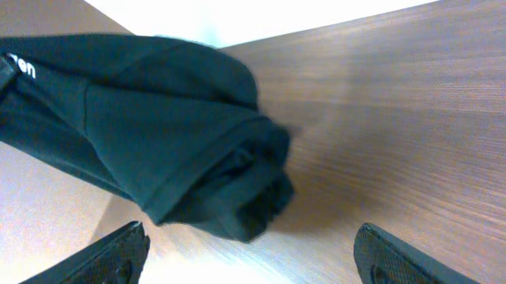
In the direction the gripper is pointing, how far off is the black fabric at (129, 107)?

4.0 inches

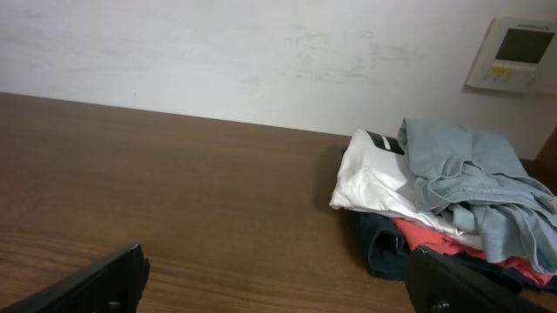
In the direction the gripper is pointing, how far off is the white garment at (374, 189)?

8.4 inches

